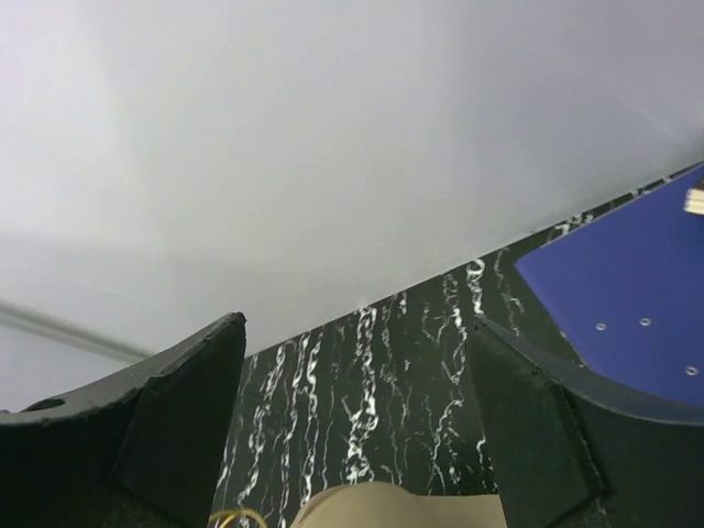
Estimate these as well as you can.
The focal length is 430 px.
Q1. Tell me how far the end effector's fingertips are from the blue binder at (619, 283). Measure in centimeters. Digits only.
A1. 36.6

